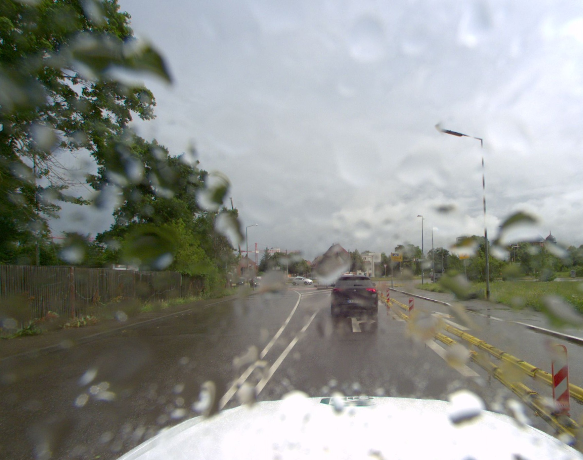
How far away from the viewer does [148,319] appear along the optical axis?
13.3 meters

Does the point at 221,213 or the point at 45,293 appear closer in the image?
the point at 45,293

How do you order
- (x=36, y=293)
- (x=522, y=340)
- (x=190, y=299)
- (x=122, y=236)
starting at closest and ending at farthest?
(x=522, y=340) → (x=36, y=293) → (x=190, y=299) → (x=122, y=236)

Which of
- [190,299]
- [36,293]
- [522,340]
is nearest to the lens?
[522,340]

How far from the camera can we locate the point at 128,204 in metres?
33.7

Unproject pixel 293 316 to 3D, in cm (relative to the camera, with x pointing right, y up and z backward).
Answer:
(12, -322, -1213)

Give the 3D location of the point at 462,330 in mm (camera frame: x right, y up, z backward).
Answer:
(4175, -2394, -7153)

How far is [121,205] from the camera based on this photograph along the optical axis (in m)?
38.3

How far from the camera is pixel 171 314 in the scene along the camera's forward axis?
50.7 ft

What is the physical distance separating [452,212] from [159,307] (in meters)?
16.9

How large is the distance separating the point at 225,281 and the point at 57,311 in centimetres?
1652

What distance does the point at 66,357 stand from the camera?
1243cm

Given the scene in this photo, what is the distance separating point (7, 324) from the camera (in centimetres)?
1036

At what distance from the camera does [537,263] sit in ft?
118

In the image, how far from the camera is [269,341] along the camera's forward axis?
764 centimetres

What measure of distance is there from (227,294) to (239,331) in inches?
868

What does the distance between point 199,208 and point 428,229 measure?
25183 millimetres

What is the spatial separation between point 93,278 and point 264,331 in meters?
8.85

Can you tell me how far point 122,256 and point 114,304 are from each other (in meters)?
16.7

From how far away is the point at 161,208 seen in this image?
3218cm

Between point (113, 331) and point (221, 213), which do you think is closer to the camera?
point (113, 331)

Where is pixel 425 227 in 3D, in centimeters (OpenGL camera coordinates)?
(791, 19, -1825)

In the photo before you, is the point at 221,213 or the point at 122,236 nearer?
the point at 122,236
